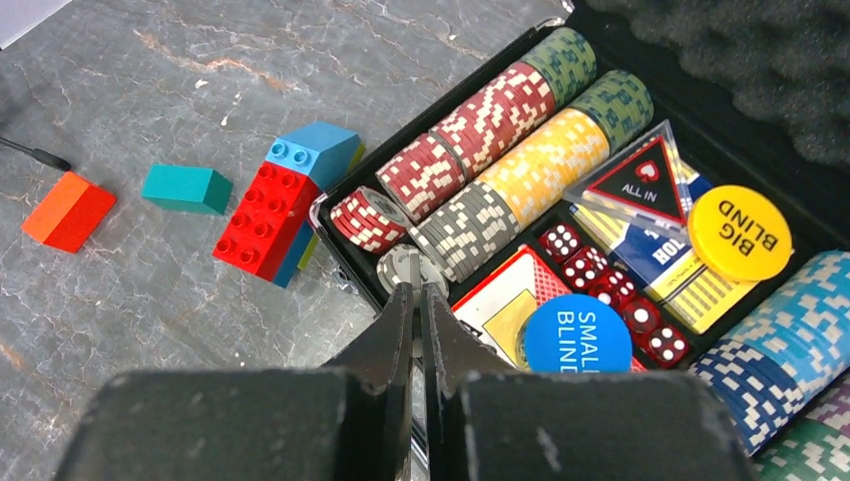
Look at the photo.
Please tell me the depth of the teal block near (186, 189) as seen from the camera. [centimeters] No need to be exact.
approx. 29 cm
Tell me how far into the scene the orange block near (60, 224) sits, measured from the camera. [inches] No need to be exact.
approx. 12 in
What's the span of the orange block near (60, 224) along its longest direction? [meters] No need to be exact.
approx. 0.05 m
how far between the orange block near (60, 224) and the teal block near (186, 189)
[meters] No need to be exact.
approx. 0.10 m
